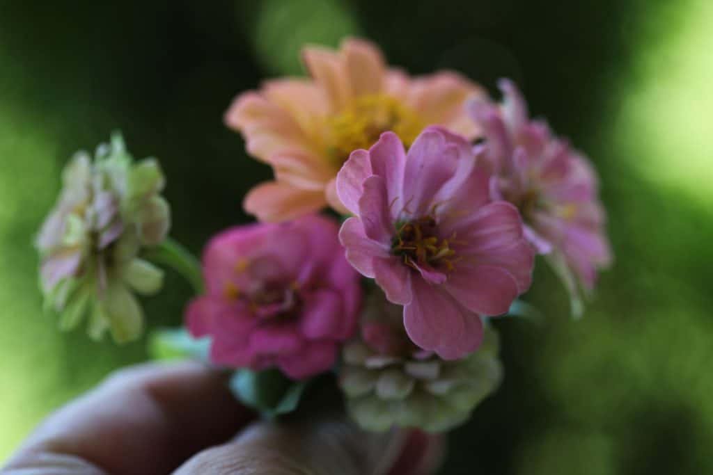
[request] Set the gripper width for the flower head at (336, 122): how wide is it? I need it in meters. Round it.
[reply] Close to 0.05 meters.
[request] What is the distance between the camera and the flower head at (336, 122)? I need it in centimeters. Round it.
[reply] About 26 centimeters from the camera.
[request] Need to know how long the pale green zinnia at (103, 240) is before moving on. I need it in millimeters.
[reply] I'd put the pale green zinnia at (103, 240) at 46 millimeters.
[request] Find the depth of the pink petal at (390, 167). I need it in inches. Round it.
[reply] Looks like 8 inches.
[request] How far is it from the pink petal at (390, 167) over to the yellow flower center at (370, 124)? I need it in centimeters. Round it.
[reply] Roughly 5 centimeters in a straight line.
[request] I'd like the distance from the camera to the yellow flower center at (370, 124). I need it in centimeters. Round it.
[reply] Roughly 26 centimeters from the viewpoint.
